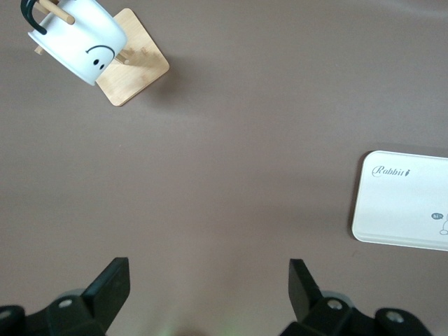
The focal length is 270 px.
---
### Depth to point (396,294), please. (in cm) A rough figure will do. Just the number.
67

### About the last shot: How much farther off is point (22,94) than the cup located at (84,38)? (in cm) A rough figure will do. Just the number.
29

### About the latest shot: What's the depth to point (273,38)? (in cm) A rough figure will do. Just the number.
61

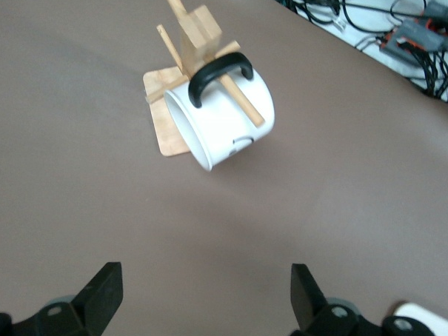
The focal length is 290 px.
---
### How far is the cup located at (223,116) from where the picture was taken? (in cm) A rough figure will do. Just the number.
27

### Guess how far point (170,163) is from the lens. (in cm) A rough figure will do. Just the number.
56

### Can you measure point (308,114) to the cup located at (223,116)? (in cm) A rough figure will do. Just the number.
36

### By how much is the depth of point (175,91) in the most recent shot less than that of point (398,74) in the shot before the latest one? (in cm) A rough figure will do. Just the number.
33

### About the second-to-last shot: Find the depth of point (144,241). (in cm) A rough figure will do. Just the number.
68

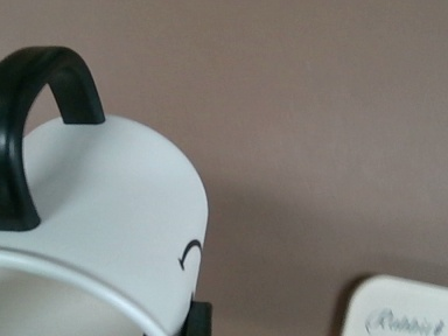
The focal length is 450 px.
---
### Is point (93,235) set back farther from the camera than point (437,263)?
no

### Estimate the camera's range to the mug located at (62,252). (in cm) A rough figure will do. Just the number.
11

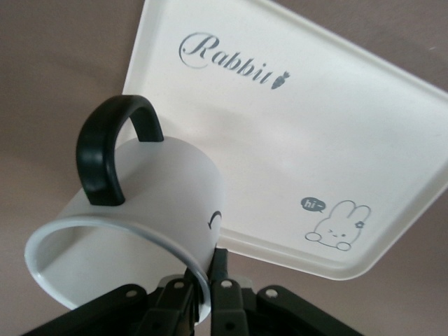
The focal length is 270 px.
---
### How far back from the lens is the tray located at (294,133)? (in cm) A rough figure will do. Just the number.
24

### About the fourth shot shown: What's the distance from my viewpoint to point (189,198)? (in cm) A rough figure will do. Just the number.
14

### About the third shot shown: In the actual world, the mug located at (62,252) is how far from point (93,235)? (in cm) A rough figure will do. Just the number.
1

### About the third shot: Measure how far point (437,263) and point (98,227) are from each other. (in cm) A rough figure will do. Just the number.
44

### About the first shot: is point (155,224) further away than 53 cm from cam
yes

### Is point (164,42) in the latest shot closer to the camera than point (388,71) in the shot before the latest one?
yes

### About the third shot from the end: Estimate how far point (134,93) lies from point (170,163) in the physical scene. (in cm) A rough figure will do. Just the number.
15

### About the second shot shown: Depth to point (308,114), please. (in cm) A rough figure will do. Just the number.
58

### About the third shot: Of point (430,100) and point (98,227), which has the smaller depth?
point (98,227)

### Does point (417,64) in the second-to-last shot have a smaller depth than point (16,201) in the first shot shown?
yes

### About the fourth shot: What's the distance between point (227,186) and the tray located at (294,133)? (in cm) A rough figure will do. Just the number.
8

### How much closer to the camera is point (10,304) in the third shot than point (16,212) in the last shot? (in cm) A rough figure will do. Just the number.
10

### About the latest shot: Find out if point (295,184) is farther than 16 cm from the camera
yes

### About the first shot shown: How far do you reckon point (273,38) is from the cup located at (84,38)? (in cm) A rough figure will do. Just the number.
41

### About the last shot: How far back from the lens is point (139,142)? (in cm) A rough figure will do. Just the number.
16

